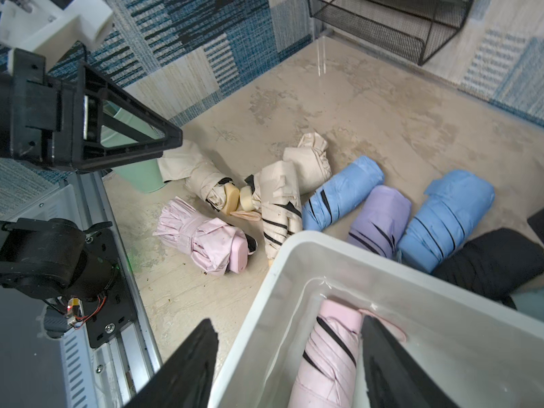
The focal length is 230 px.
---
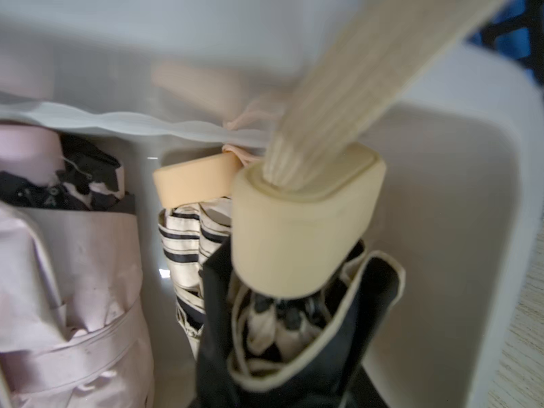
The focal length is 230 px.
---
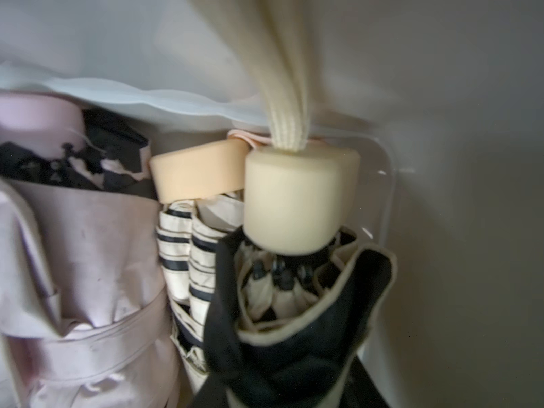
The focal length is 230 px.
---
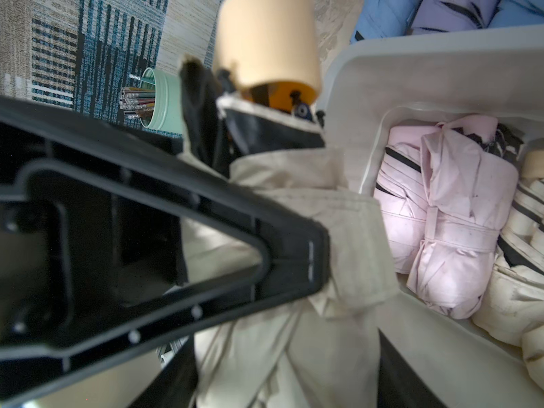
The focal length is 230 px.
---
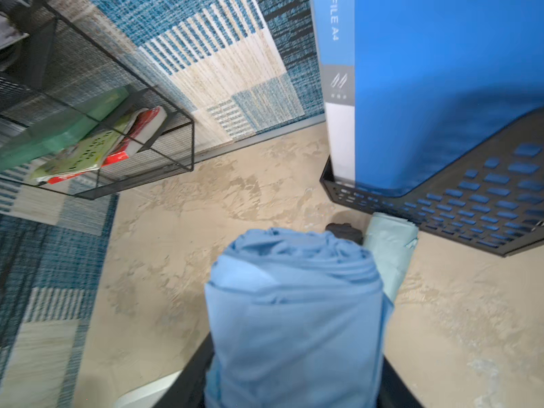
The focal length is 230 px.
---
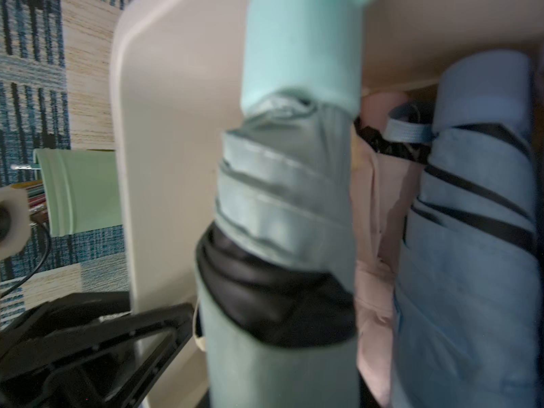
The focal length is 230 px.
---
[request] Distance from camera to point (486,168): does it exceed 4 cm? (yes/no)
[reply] Yes.
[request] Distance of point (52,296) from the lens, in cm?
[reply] It's about 51.9 cm away.
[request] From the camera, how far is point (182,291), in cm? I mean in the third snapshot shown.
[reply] Maybe 12.2 cm.
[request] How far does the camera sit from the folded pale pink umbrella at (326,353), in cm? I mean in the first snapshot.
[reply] It's about 26.0 cm away.
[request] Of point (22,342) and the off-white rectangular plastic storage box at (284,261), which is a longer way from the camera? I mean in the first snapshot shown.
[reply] Point (22,342) is the farther one.
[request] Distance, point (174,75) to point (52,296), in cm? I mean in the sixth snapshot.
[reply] Close to 62.1 cm.
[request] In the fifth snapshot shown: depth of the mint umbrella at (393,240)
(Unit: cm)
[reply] Maybe 32.6 cm.
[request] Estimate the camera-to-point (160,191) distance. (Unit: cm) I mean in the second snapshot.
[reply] Close to 13.1 cm.
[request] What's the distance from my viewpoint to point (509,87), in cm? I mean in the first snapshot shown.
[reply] Approximately 41.4 cm.
